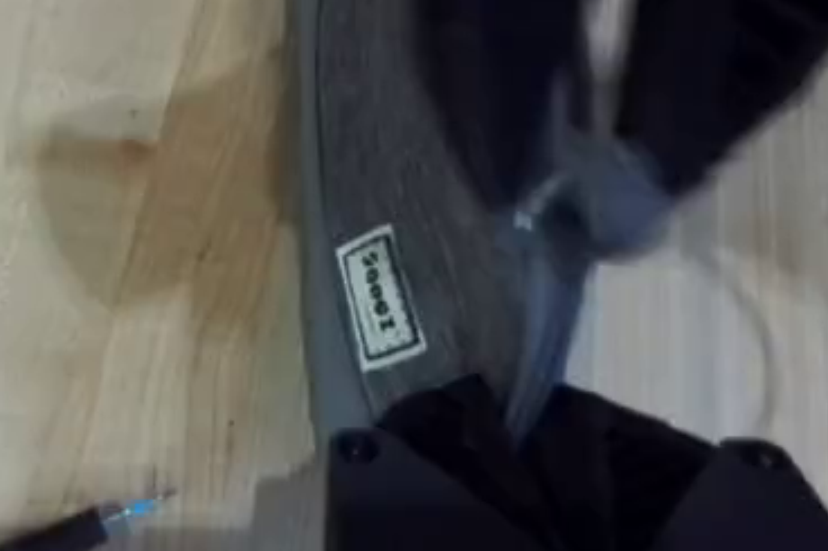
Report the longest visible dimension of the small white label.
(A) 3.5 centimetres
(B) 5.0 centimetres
A
